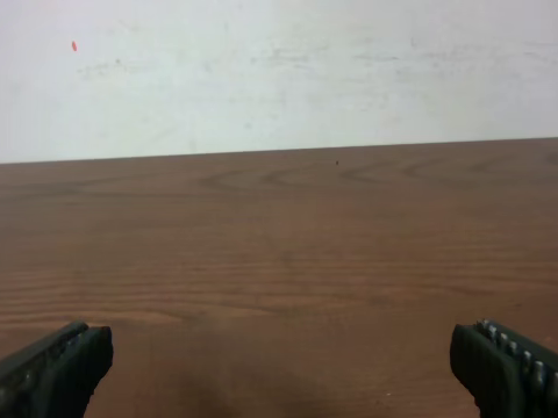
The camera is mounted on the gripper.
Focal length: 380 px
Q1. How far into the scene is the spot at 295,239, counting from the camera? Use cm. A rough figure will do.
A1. Approximately 41 centimetres.

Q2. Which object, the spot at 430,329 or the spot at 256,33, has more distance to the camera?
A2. The more distant is the spot at 256,33.

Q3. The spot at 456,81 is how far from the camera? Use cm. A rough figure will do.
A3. 60 centimetres from the camera.

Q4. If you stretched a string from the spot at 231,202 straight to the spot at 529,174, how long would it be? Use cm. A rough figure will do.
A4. Looks like 42 centimetres.

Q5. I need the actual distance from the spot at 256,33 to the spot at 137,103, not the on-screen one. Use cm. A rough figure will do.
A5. Straight line: 20 centimetres.

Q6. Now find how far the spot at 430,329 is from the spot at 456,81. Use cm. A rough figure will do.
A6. Roughly 45 centimetres.

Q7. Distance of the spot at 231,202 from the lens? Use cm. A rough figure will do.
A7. 48 centimetres or so.

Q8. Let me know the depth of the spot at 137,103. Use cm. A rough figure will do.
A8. 56 centimetres.

